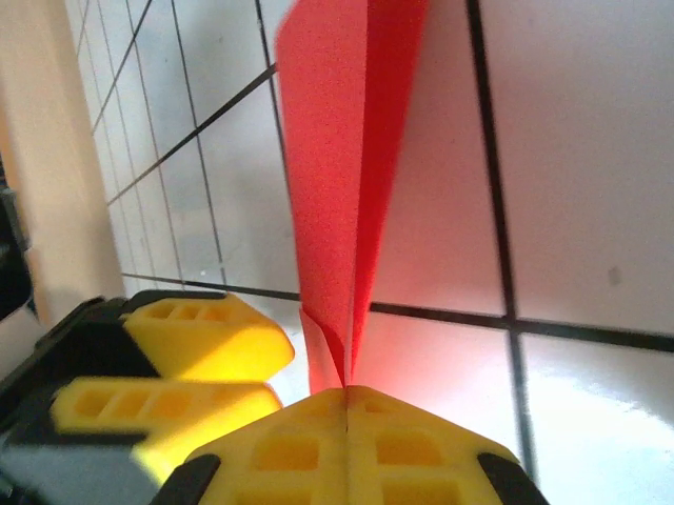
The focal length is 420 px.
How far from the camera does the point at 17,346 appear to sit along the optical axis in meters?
0.142

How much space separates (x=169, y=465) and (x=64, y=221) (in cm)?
63.0

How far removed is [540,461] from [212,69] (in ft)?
0.748

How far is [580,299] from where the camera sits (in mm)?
92

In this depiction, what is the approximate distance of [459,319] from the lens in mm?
121

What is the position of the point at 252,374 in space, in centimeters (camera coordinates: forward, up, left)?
(15.8, -4.5, 3.2)

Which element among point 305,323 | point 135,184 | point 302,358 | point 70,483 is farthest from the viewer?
point 135,184

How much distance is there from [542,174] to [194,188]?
23.9 centimetres

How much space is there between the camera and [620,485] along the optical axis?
9.3 cm

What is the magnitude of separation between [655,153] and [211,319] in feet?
0.469

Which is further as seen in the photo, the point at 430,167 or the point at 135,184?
the point at 135,184

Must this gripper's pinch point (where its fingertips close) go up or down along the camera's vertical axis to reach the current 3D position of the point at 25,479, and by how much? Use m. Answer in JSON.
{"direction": "down", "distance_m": 0.024}

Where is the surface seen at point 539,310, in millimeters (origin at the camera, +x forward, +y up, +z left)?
(101, -13, -50)

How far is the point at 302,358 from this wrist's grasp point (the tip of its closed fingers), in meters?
0.113

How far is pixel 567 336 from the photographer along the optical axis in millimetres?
96

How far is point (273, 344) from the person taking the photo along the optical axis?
0.153m

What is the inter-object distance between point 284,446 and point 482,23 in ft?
0.336

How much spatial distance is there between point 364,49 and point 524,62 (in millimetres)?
44

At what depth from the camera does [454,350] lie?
12.5cm

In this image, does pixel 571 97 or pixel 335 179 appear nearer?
pixel 571 97

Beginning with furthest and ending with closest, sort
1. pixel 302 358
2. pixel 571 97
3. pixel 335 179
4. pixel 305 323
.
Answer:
pixel 302 358, pixel 305 323, pixel 335 179, pixel 571 97

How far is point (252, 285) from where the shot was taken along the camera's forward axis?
0.235 meters

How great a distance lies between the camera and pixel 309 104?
0.486 feet

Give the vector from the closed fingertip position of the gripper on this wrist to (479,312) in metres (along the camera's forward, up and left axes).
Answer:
(0.022, 0.019, -0.038)

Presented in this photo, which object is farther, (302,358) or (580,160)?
(302,358)

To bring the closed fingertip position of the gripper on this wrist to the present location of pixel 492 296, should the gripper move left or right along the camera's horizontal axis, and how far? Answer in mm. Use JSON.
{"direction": "right", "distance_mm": 39}

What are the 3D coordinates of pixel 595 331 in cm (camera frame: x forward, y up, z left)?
(9.1, -1.7, -5.7)
